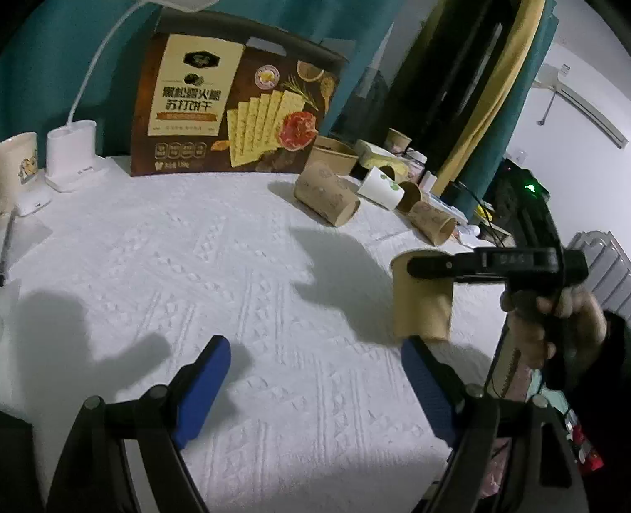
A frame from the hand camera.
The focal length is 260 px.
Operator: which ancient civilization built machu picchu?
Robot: the inca
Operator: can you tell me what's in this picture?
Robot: a table with a white patterned cloth holds a brown snack box and a bunch of paper cups, while a hand on the right works a black gripper around one of the cups and another gripper's blue-padded fingers show at the bottom.
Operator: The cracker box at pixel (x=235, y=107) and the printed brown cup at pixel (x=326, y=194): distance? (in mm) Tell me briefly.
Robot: About 203 millimetres.
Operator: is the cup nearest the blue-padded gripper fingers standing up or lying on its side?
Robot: it's standing upright.
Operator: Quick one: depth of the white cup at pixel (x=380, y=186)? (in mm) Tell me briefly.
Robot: I'd say 502 millimetres.
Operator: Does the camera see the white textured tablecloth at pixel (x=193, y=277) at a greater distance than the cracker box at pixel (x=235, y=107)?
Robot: No
